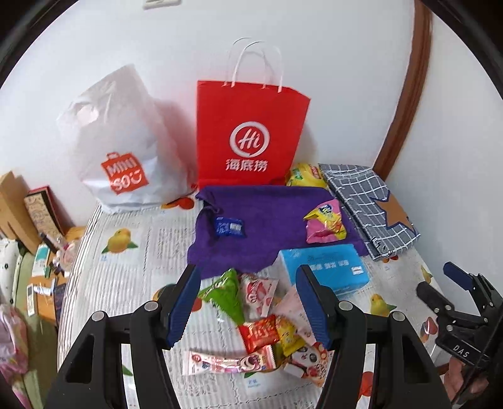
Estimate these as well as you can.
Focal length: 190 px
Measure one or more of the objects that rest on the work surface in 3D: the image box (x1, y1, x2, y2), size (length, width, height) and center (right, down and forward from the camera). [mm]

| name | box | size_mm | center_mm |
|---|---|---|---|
| pink snack bar | [182, 345, 277, 375] | [124, 35, 25] | [-28, 206, 189] |
| green snack bag | [198, 269, 245, 325] | [68, 65, 57] | [-27, 132, 255] |

